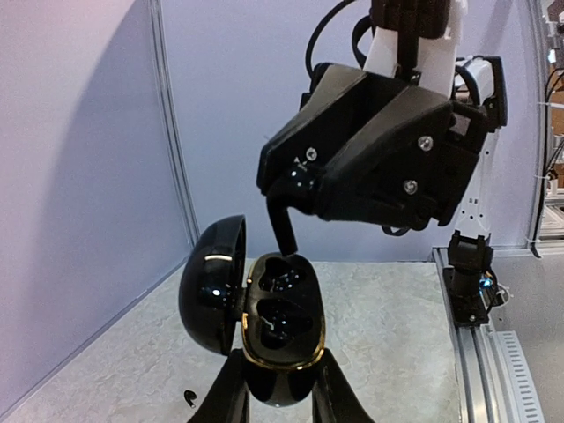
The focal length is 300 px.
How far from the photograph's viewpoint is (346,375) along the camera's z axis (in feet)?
1.347

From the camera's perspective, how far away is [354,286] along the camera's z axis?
0.641 metres

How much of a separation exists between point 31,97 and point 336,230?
80.9 cm

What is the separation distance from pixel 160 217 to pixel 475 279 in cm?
82.3

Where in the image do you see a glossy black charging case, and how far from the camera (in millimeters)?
(284, 310), 89 millimeters

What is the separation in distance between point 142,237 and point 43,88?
46.7 cm

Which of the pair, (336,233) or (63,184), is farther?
(336,233)

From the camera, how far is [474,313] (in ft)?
1.497

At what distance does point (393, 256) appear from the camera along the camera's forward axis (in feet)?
2.550

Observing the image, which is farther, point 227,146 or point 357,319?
point 227,146

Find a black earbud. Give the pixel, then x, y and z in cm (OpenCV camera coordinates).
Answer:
[284,227], at (0.2, 0.7, 9.9)

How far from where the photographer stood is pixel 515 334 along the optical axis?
0.385 metres

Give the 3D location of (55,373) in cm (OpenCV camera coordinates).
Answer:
(-45.7, 33.9, 42.9)

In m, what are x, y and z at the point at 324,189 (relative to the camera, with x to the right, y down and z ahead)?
(0.013, -0.005, 0.084)

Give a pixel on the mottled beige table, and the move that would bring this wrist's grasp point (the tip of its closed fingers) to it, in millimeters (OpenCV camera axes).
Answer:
(388, 335), offset (194, 176, 387)

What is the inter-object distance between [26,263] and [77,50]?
0.488 meters

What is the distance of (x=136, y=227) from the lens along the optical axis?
74.6 cm

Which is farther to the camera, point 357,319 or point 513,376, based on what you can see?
point 357,319

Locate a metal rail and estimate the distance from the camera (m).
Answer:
(483, 352), 0.375 m

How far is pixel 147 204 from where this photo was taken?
31.09 inches

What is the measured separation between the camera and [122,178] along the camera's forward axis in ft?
2.306
